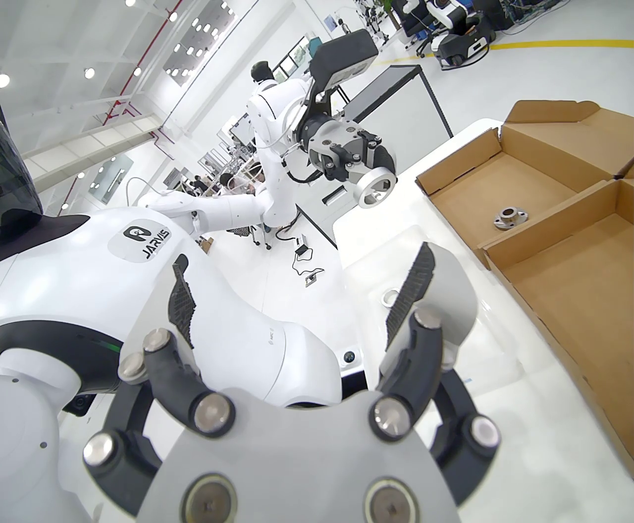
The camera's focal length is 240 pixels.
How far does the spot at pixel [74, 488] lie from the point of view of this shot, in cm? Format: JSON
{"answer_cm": 219.9}

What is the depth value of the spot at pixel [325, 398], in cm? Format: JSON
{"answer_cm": 50.3}

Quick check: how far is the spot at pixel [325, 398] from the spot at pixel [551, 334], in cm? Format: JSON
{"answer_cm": 41.3}

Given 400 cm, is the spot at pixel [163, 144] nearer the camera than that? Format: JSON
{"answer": false}

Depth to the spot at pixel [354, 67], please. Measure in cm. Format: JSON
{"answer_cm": 23.7}

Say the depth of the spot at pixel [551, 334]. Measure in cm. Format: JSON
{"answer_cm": 26.8}

